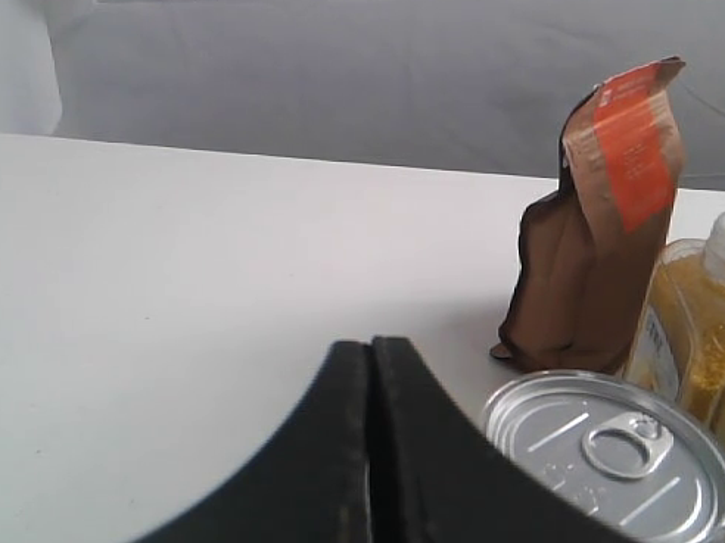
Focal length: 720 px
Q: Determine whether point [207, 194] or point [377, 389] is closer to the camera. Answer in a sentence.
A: The nearer one is point [377, 389].
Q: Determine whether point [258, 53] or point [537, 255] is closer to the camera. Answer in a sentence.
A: The nearer one is point [537, 255].
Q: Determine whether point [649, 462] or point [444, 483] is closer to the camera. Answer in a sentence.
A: The nearer one is point [444, 483].
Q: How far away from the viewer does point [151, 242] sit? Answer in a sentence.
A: It's about 0.538 meters away.
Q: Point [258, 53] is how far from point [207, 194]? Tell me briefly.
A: roughly 0.290 meters
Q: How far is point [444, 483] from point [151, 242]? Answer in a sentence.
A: The distance is about 0.494 meters.
